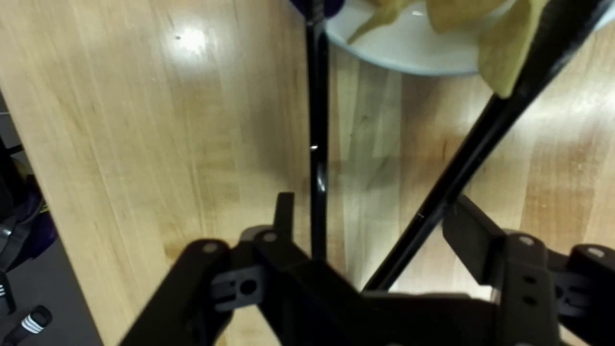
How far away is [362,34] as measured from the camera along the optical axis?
118 mm

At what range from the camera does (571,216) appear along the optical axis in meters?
0.151

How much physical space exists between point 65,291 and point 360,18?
2.064 meters

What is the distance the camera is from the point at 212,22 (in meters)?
0.147

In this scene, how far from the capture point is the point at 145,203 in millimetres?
191

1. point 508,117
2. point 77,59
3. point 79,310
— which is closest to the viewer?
point 508,117

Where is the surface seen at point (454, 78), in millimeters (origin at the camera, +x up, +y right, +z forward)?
(37, 58, 138)

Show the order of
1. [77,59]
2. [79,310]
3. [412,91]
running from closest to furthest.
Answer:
[412,91]
[77,59]
[79,310]

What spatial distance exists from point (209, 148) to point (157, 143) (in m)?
0.027

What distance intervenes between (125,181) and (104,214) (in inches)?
1.14

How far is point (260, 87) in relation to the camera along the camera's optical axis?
0.154 metres

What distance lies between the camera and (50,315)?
5.954ft

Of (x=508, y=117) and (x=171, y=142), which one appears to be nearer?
(x=508, y=117)

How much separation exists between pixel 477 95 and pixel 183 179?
0.462ft

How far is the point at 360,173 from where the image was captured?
0.161m

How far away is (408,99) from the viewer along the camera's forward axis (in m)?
0.145

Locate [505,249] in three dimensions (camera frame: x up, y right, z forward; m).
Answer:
(-0.025, 0.064, 0.114)

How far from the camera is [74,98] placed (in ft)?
0.569

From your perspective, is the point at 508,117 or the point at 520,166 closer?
the point at 508,117

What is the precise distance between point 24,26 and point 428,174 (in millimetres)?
197

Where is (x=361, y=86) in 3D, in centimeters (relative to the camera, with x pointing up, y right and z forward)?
(3.6, 2.2, 14.6)

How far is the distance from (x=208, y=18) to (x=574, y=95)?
14.6 cm
